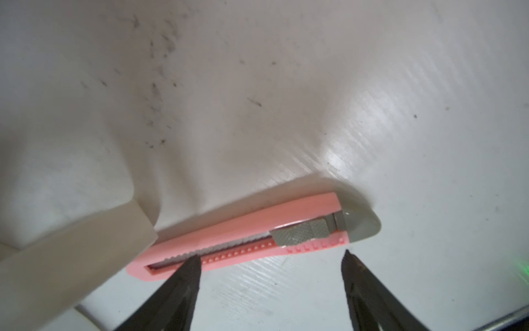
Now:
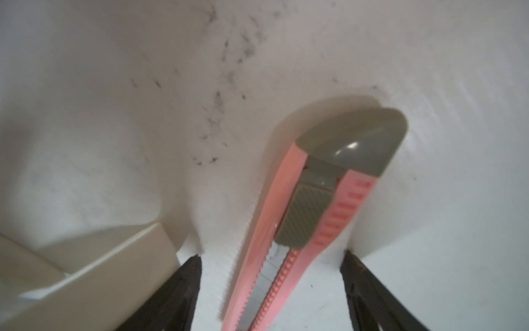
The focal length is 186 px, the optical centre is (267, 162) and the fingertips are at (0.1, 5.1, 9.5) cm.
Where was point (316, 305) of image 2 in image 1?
[278, 260]
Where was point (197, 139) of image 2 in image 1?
[145, 126]
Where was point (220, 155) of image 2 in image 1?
[166, 137]
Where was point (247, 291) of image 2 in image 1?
[211, 244]
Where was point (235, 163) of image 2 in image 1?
[181, 142]
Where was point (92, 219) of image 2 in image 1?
[70, 211]
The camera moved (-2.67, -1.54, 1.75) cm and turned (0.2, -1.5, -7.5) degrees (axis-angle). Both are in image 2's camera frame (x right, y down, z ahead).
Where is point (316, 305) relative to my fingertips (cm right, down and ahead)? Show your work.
Same point in image 1: (278, 260)
Lens distortion: small
With the camera's turn undone = (278, 260) rotated by (-0.2, 1.5, 7.5) degrees = (270, 262)
Parallax in x = 270 - 316 = -46 px
Pixels from centre = 270 - 267 = 3 px
Depth = (focal length × move right - pixels from centre × move ahead) / parallax = (186 × (-2.67) - 3 × 1.75) / (-46) = (-496.62 - 5.25) / (-46) = -501.87 / (-46) = 10.9 cm
Right of the camera ≈ 2.9 cm
Down from the camera ≈ 7.9 cm
From the fingertips = (right, down, depth) - fingertips = (2.9, 7.9, 10.9) - (0.1, 5.1, 9.5) = (2.8, 2.8, 1.4) cm
Would closing now pinch that exact spot? no
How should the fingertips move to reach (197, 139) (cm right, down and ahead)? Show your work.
Same point in image 1: (145, 126)
Lens distortion: small
With the camera's turn undone = (145, 126) rotated by (-0.2, 1.5, 7.5) degrees = (157, 112)
Parallax in x = 157 - 197 = -40 px
Pixels from centre = 157 - 267 = -110 px
Depth = (focal length × move right - pixels from centre × move ahead) / parallax = (186 × (-2.67) - (-110) × 1.75) / (-40) = (-496.62 - (-192.5)) / (-40) = -304.12 / (-40) = 7.6 cm
Right of the camera = (x - centre x) × depth / focal length = (197 - 267) × 7.6 / 186 = -2.9 cm
Down from the camera = (y - centre y) × depth / focal length = (139 - 162) × 7.6 / 186 = -0.9 cm
From the fingertips = (right, down, depth) - fingertips = (-2.9, -0.9, 7.6) - (0.1, 5.1, 9.5) = (-3.0, -6.0, -1.9) cm
Would closing now pinch that exact spot? no
